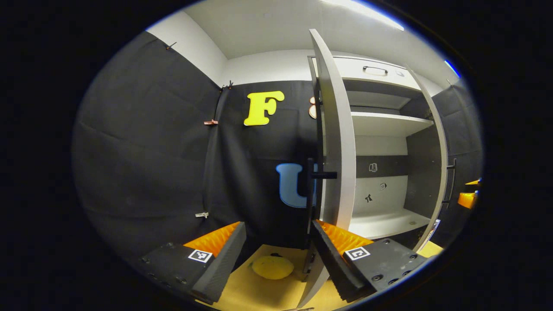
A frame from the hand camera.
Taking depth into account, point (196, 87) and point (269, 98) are sixty-four centimetres apart.
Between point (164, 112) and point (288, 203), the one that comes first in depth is point (164, 112).
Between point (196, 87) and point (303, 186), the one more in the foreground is point (196, 87).
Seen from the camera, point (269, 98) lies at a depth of one hundred thirteen centimetres.
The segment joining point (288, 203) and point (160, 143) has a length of ninety-seven centimetres.
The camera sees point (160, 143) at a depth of fifty-one centimetres.
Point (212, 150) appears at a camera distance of ninety centimetres.
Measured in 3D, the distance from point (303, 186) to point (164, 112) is one hundred six centimetres.
